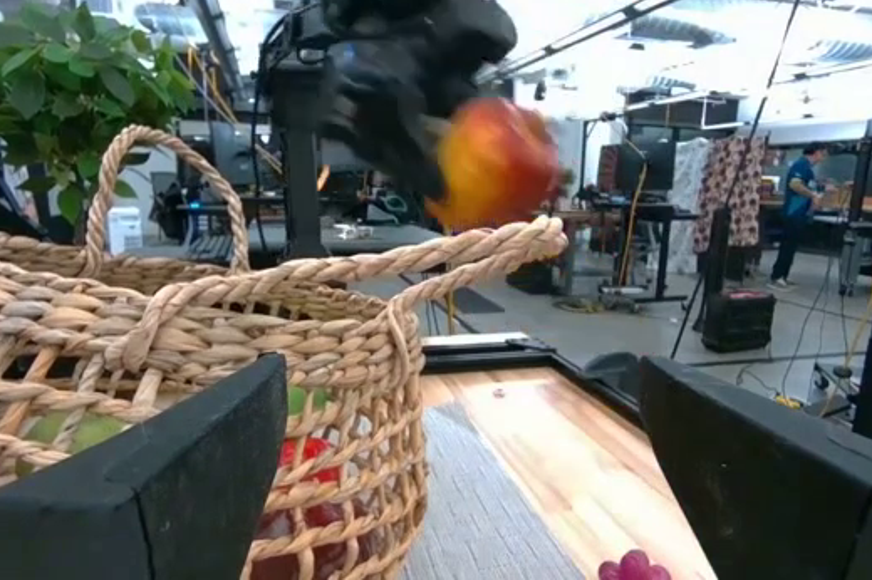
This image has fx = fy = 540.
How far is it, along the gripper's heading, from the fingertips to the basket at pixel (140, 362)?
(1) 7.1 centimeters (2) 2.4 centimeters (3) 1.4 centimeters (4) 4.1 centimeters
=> (1)
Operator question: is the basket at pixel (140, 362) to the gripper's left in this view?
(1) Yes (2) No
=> (1)
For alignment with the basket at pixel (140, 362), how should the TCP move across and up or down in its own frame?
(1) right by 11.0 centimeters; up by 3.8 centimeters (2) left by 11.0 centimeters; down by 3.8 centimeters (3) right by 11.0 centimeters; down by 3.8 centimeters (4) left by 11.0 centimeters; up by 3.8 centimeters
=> (2)
